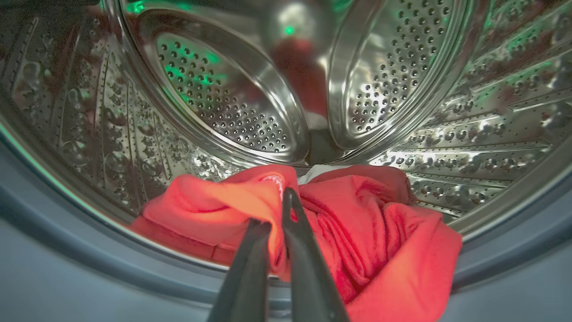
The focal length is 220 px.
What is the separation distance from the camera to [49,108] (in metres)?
0.231

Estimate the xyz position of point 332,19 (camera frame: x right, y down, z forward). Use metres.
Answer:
(0.063, -0.211, 0.298)

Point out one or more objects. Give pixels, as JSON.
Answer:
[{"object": "clothes", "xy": [367, 232]}, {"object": "drum", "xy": [223, 103]}, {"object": "grey ring", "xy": [67, 250]}]

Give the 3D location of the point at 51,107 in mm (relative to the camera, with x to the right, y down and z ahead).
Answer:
(-266, -72, 233)

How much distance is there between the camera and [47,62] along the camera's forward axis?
0.241 m

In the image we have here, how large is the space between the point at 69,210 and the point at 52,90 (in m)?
0.195

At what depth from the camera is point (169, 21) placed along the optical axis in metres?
0.288

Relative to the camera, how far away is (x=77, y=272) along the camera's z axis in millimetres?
132

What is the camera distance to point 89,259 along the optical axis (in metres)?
0.139

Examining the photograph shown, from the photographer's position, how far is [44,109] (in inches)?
8.97

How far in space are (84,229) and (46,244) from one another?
0.85 inches

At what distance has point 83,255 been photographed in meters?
0.139

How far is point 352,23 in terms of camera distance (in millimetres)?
304
